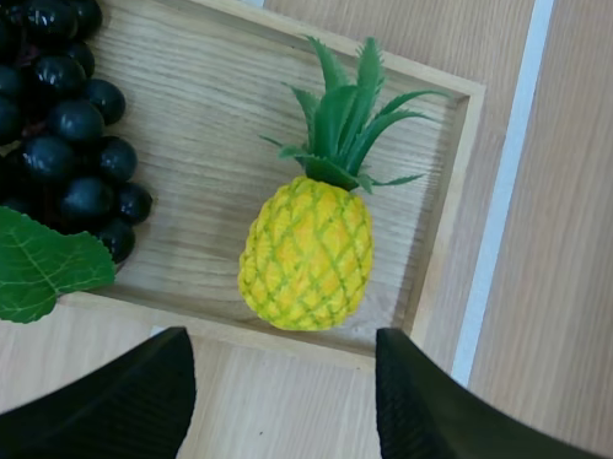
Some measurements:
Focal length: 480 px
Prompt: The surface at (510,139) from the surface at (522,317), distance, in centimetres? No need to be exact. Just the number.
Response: 11

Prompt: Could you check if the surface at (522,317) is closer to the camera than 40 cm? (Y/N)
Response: Y

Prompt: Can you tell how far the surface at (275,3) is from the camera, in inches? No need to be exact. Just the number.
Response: 10

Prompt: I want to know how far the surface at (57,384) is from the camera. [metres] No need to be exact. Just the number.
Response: 0.25

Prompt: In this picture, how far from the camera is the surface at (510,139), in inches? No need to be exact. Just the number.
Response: 11

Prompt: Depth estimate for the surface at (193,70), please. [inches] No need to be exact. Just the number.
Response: 10

